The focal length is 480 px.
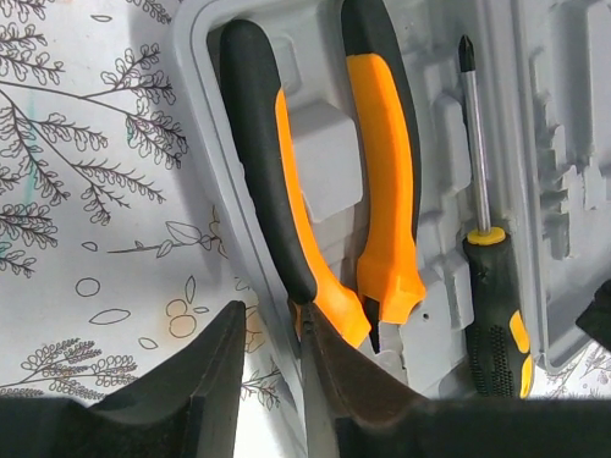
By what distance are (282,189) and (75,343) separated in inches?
2.89

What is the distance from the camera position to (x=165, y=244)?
0.14 metres

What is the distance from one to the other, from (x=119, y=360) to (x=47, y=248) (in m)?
0.04

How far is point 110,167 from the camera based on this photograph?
129mm

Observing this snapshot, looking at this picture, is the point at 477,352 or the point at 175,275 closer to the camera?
the point at 175,275

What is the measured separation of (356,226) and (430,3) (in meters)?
0.08

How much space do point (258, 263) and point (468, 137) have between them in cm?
9.8

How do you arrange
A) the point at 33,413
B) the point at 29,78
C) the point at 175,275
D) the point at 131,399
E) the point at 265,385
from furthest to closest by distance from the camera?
1. the point at 265,385
2. the point at 175,275
3. the point at 29,78
4. the point at 131,399
5. the point at 33,413

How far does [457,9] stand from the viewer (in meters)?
0.17

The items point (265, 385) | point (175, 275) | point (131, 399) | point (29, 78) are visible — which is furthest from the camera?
point (265, 385)

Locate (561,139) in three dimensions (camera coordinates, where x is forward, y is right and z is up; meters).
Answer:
(0.219, 0.115, 0.040)

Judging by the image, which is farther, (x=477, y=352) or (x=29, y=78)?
(x=477, y=352)

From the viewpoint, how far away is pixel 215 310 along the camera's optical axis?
0.504 ft

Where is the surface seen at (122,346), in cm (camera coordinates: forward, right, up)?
(13.8, -5.5, -3.5)

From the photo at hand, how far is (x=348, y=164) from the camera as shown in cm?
15.3

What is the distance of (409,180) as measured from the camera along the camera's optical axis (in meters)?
0.16

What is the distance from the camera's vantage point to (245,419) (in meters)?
0.17

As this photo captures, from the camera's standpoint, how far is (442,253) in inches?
7.38

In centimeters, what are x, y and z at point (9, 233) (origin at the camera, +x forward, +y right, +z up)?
(11.7, -7.6, -0.1)

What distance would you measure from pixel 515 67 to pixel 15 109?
0.18 metres

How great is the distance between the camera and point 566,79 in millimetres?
221

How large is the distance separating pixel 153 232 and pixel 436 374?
12.7cm

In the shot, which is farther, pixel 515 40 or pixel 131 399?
pixel 515 40
